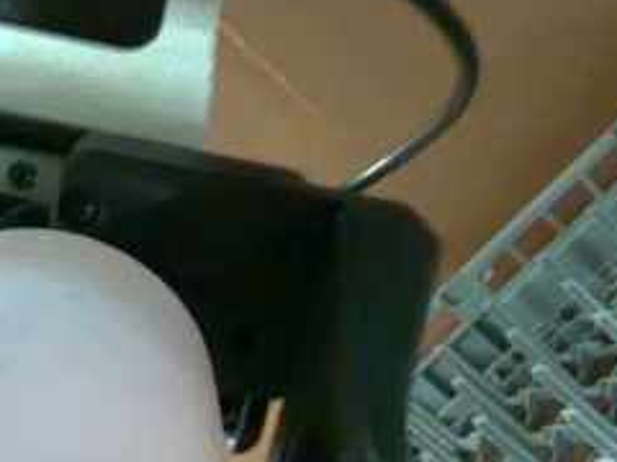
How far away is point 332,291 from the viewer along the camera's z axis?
5.65 inches

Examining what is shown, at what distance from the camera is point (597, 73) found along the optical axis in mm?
771

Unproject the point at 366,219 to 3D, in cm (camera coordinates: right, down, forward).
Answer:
(1.0, -0.2, 15.4)

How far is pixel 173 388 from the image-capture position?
0.344ft

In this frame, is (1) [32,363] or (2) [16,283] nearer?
(1) [32,363]

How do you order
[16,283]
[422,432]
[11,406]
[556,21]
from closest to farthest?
[11,406], [16,283], [422,432], [556,21]

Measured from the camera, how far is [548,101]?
777 mm

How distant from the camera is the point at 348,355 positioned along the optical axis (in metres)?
0.127

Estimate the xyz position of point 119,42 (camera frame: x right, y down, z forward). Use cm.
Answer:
(-3.5, -3.4, 15.2)

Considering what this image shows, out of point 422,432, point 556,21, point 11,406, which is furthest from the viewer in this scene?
point 556,21

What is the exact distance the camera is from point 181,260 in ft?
0.524

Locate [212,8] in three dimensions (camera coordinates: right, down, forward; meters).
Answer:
(-0.018, -0.041, 0.155)

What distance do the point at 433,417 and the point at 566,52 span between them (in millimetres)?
341

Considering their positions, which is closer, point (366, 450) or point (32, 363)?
point (32, 363)

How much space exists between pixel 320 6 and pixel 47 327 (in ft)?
2.224

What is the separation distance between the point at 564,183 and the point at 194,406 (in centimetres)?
61.9

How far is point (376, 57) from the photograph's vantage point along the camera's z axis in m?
0.758

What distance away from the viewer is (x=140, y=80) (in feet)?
0.532

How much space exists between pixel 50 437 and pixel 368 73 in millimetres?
711

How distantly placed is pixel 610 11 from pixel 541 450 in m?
0.386

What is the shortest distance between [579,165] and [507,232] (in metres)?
0.075

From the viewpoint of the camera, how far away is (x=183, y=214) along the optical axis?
0.156m

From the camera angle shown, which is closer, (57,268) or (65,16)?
(57,268)
